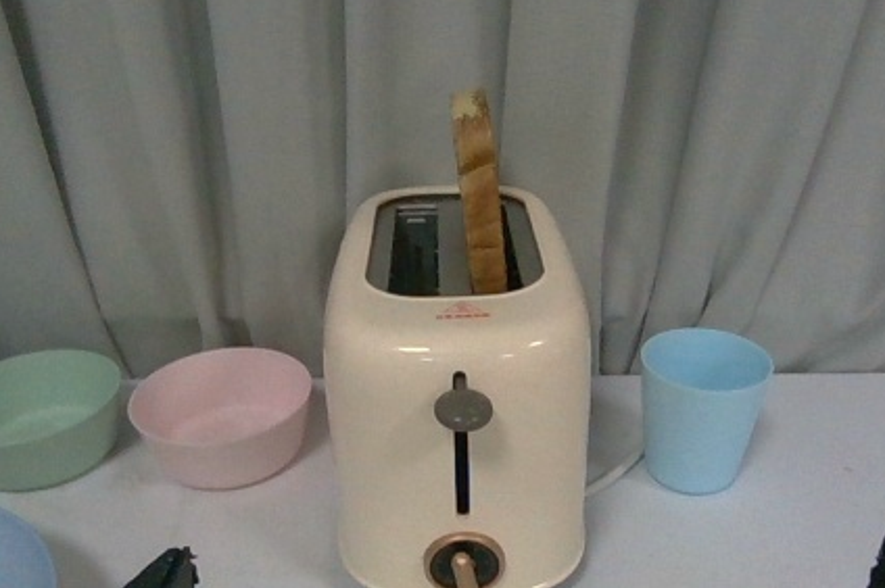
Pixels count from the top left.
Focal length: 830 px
[request] Before I do anything, I need to know how wide the blue cup at (698,403) is. A rough figure will do.
[reply] Probably around 6 cm.
[request] How long is the blue cup at (698,403) physically? A rough figure will do.
[reply] 10 cm end to end.
[request] Estimate the distance from the camera to the blue cup at (698,403). A rough figure will do.
[reply] 47 cm or so.
